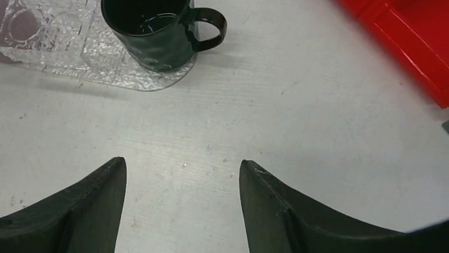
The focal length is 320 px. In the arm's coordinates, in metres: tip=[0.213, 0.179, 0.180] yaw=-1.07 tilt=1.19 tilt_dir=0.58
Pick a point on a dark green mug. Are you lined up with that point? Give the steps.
Dark green mug: pixel (148, 9)
Going straight down, the gripper lands at: (217, 200)
Gap right in the image ≈ -0.071 m
Gap up in the image ≈ 0.212 m
Image right, in the arm's axes = (cos(yaw), sin(yaw)) = (cos(-1.07), sin(-1.07)) = (0.480, -0.877)
Image up, in the arm's axes = (-sin(yaw), cos(yaw)) = (0.877, 0.480)
Move = gap right · image right + gap up · image up = -0.071 · (0.480, -0.877) + 0.212 · (0.877, 0.480) = (0.152, 0.164) m
Target = tip + move = (0.213, 0.179) + (0.152, 0.164) = (0.365, 0.343) m
Length of the move = √(0.152² + 0.164²) = 0.224 m
Lined up (within 0.02 m)? 0.224 ≥ 0.02, so no
